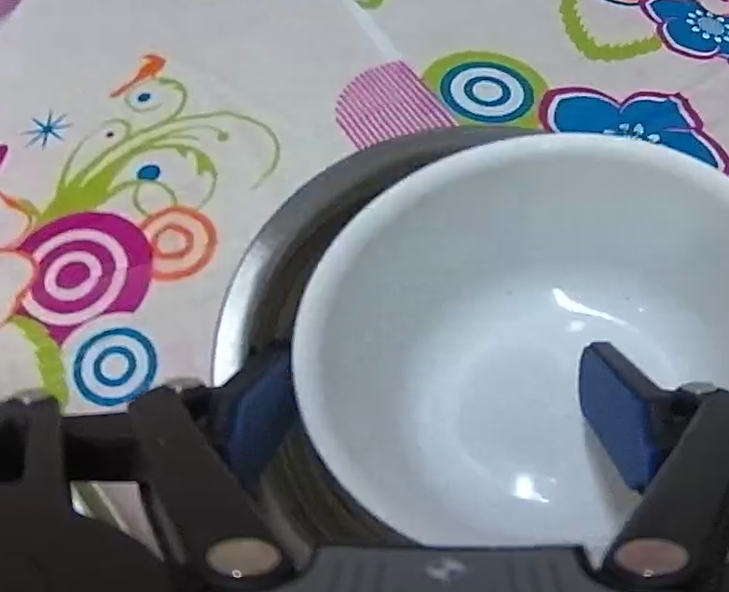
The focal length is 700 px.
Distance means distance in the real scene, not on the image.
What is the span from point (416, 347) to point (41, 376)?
0.415 feet

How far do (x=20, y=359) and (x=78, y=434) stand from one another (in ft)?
0.421

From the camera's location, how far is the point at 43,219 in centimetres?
23.3

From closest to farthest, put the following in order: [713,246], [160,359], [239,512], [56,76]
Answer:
[239,512] → [713,246] → [160,359] → [56,76]

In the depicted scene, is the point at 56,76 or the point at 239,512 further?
the point at 56,76

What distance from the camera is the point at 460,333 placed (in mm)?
150

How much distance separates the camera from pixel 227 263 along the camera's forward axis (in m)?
0.228

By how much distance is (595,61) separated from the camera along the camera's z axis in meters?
0.295

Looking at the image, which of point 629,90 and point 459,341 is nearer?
point 459,341

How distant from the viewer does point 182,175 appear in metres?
0.247

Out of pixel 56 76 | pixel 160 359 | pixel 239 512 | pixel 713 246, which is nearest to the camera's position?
pixel 239 512

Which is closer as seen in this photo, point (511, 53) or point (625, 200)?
point (625, 200)

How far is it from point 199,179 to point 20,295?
0.257 feet

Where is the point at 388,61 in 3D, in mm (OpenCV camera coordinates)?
(9, -100, 285)

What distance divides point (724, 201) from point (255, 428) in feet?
0.348

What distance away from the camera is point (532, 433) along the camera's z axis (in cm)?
15.1

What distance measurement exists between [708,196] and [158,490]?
0.402 feet

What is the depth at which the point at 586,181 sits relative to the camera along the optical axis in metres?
0.146

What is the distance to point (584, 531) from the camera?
5.69 inches

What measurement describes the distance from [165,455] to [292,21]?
25.7cm

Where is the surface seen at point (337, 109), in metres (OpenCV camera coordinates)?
(-0.011, -0.073, 0.269)

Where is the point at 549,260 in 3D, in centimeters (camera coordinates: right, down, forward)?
(4.2, -0.8, 15.3)

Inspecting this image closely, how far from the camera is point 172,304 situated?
0.717 feet
